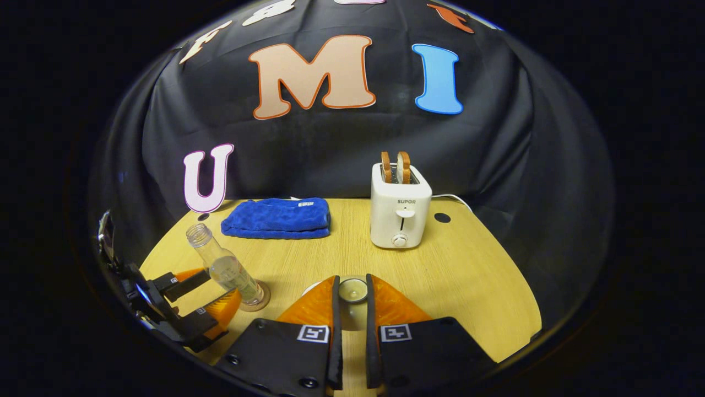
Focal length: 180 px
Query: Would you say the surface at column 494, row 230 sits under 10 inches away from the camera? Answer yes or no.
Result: No.
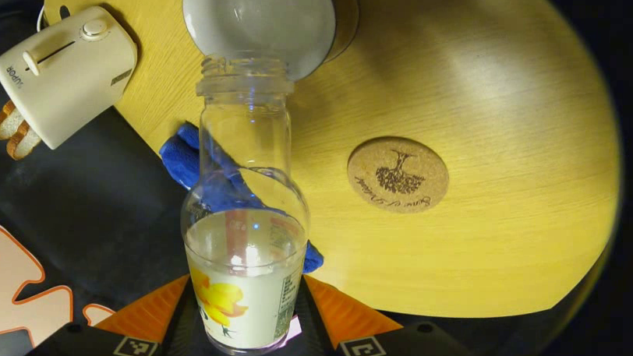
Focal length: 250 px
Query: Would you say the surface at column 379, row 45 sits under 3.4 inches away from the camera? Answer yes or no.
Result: No.
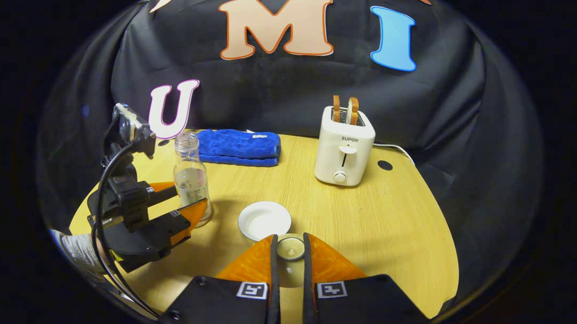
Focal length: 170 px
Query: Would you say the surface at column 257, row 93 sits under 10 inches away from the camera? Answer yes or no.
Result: No.
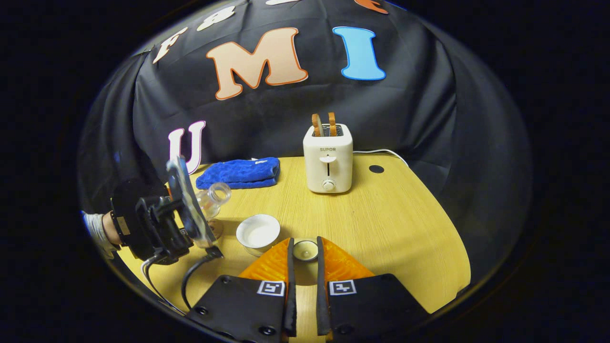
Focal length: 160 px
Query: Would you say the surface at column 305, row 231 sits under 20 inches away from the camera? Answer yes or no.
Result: Yes.
